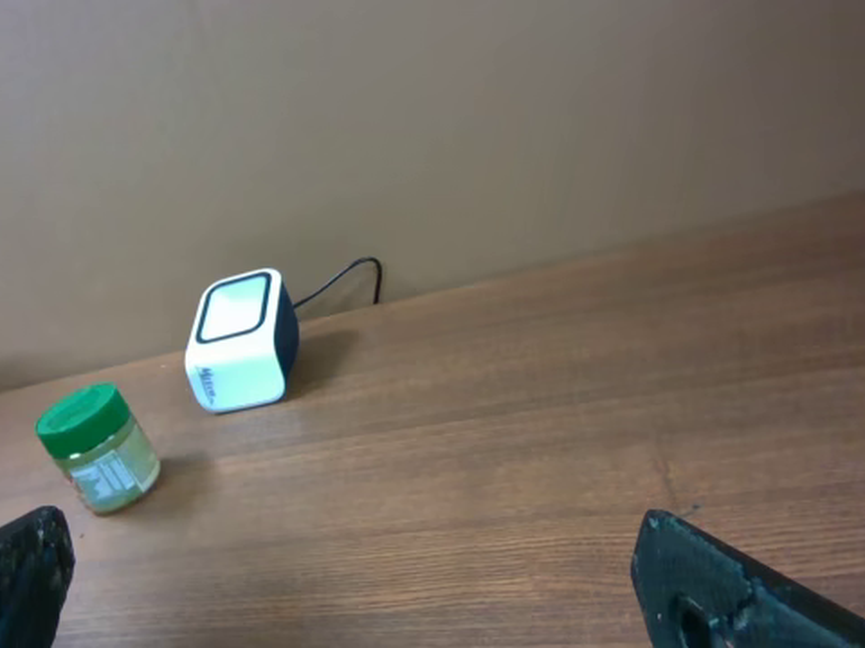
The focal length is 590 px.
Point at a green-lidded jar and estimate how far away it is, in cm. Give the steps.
Location: (92, 438)
Opposite edges: (67, 398), (135, 500)
Apparent span = √((135 − 67)² + (500 − 398)²) = 123 px
Actual span ≈ 9.6 cm
Distance from the camera = focal length × actual span / apparent span = 590 × 9.6 / 123 = 46.0 cm
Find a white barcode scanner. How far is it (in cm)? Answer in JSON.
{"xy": [244, 333], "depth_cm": 52.1}
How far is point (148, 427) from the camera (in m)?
0.562
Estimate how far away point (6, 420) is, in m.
0.697
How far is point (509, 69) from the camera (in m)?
0.526
